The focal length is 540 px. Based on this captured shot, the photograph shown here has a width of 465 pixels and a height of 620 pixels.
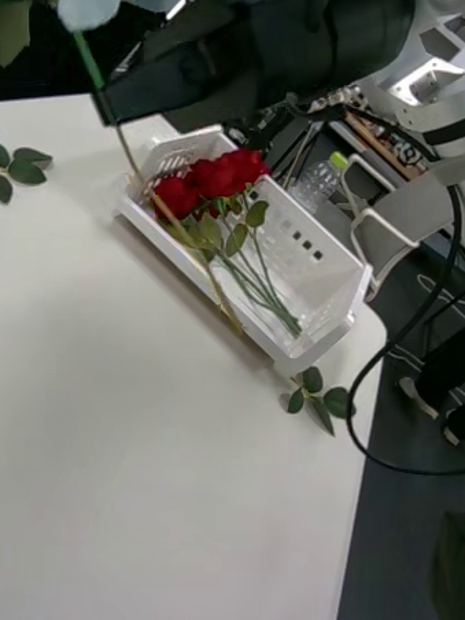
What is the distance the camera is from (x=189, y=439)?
57.3 cm

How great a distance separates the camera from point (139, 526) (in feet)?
1.545

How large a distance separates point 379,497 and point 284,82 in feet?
6.673

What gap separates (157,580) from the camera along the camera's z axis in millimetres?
451

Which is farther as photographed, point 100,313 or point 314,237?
point 314,237

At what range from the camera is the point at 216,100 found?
0.292 metres

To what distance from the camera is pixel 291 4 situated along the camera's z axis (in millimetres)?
274

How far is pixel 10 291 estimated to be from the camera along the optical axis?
540 millimetres

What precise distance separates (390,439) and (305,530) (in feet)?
6.277

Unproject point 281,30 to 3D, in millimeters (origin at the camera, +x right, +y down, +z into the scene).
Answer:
(26, -146, 270)

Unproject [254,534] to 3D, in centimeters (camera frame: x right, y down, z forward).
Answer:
(2.1, 21.8, 54.9)

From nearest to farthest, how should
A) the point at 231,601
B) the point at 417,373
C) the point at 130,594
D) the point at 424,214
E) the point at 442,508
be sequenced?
the point at 130,594
the point at 231,601
the point at 424,214
the point at 442,508
the point at 417,373

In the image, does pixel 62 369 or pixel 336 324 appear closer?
pixel 62 369

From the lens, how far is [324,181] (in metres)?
0.971

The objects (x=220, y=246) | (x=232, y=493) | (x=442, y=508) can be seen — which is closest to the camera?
(x=232, y=493)

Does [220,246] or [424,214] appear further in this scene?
[424,214]

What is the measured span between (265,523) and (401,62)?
0.445 metres

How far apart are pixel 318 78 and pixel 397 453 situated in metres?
2.265

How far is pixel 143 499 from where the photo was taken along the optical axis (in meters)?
0.489

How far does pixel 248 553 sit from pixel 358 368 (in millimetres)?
454

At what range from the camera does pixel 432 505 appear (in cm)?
226.8

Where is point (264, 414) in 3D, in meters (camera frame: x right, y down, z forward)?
(0.038, 0.127, 0.676)

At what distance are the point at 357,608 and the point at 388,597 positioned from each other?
0.540 feet
